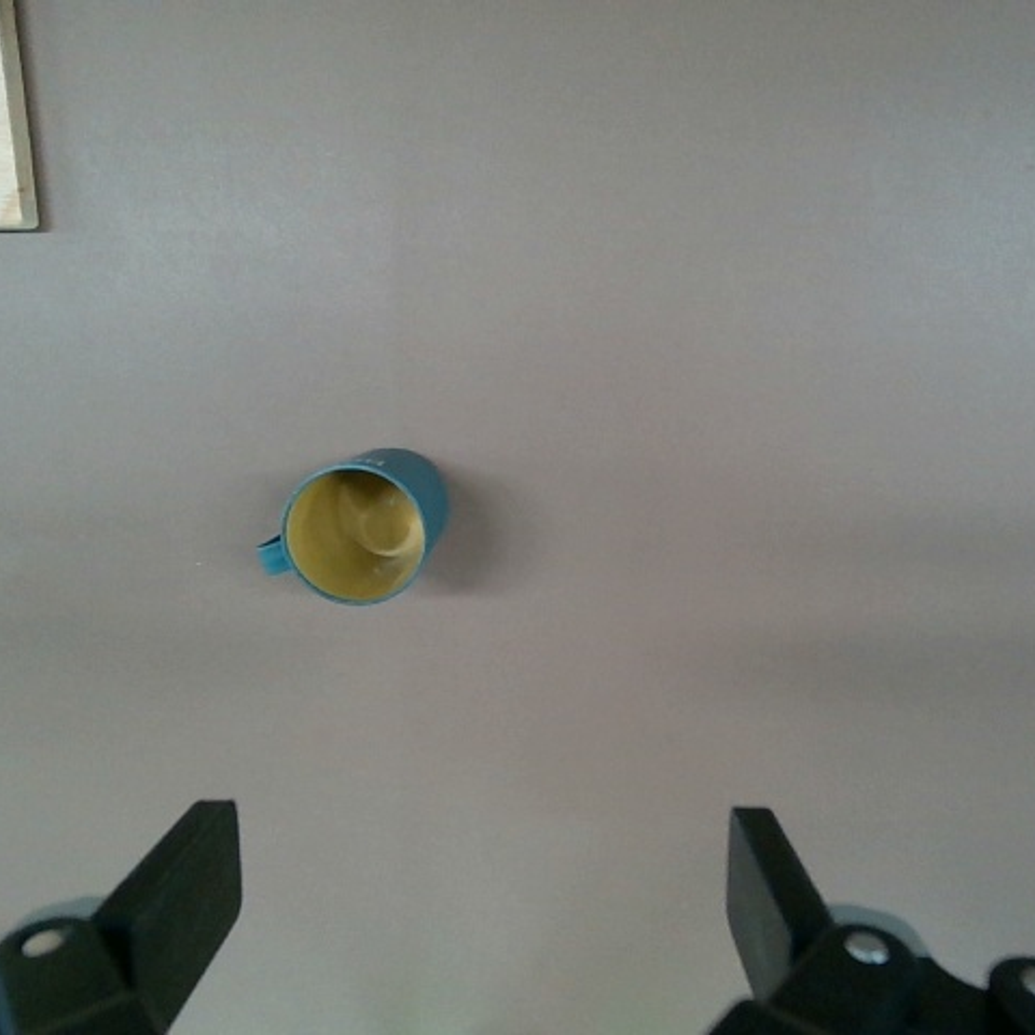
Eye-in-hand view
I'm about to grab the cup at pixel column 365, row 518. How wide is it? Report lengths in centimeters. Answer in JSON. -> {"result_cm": 9.6}
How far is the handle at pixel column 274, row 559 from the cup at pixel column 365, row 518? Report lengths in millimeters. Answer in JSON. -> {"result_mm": 70}
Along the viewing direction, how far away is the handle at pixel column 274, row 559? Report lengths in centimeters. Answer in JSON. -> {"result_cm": 51.8}
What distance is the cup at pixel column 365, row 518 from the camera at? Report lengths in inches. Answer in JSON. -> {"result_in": 22.2}
